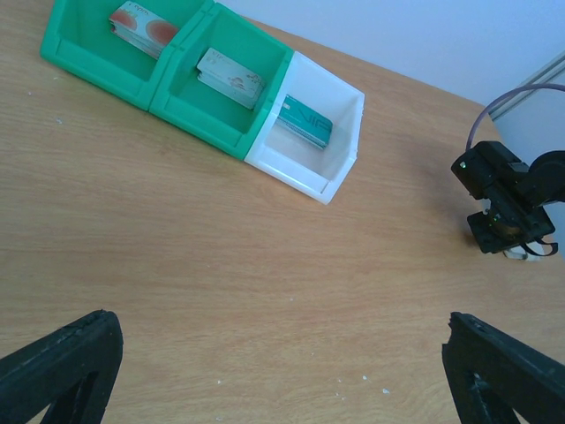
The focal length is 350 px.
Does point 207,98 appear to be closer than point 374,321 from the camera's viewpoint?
No

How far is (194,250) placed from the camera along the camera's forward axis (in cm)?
36.3

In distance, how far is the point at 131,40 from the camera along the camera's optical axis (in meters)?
0.461

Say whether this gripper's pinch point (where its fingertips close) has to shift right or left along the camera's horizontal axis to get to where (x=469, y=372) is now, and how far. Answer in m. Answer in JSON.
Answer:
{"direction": "right", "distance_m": 0.044}

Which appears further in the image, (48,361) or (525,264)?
(525,264)

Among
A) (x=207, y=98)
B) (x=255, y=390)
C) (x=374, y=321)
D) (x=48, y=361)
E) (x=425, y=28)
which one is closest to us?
(x=48, y=361)

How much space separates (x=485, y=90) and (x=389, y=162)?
1.609 ft

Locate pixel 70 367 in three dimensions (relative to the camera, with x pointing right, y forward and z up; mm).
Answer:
(-45, 73, -34)

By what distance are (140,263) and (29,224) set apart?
10.1 cm

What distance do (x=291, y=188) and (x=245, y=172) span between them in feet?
0.215

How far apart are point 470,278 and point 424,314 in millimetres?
132

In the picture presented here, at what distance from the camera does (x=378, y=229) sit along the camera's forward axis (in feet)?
1.633

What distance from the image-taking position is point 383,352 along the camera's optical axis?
1.330 feet

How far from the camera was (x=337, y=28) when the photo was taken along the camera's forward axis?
66.9cm

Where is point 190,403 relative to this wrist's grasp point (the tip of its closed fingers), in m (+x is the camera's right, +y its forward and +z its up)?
(-0.078, 0.201, -0.134)

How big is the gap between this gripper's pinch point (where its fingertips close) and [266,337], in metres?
0.275

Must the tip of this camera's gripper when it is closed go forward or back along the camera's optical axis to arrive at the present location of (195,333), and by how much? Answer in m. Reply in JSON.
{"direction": "forward", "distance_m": 0.229}

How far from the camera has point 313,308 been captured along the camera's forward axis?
1.286 feet

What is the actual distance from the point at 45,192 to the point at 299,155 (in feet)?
1.028

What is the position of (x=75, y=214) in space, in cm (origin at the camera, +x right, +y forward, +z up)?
(-19.5, 32.7, -0.5)

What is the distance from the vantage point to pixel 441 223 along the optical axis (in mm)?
569

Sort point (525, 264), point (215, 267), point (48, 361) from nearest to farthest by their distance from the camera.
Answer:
point (48, 361), point (215, 267), point (525, 264)

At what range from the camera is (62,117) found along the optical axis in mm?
366

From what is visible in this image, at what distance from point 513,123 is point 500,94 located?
3.23 inches

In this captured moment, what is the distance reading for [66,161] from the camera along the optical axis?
347 mm

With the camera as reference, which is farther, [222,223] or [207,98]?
[207,98]

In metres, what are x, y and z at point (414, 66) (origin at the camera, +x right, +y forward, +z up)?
(0.305, 0.776, 0.322)
